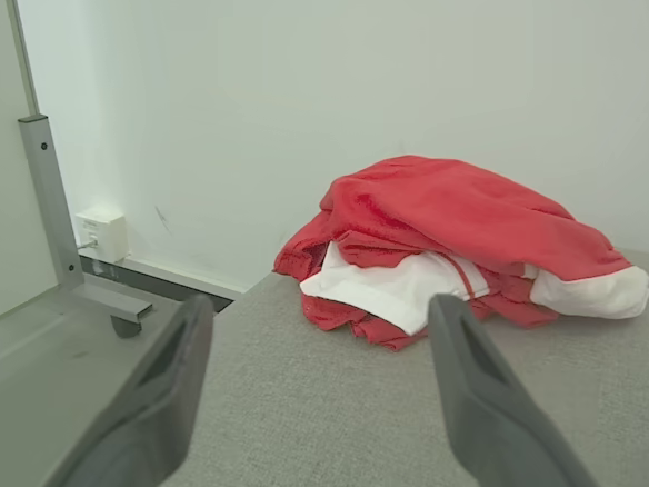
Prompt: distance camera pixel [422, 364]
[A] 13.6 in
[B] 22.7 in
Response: A

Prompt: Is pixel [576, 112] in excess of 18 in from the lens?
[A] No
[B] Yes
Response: B

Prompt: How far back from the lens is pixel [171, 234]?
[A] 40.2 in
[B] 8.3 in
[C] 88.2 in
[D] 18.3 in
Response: A

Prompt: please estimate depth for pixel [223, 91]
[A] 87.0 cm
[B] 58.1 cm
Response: A

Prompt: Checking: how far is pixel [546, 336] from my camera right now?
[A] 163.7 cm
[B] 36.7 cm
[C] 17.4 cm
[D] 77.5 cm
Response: B

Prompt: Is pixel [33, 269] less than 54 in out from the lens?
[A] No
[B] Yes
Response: B

